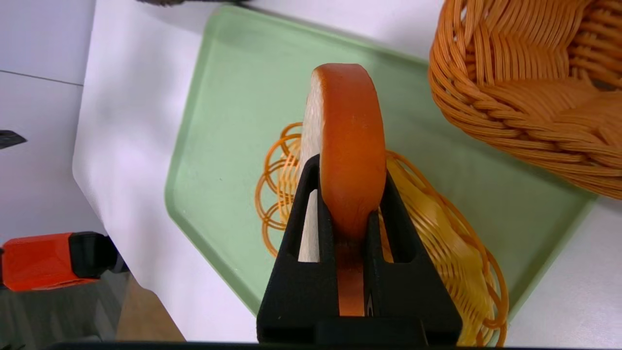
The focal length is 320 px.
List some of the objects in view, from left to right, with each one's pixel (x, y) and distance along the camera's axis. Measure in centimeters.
- red and black object: [51, 261]; 52.7 cm
- green tray: [251, 80]; 33.0 cm
- orange wicker basket: [538, 82]; 13.6 cm

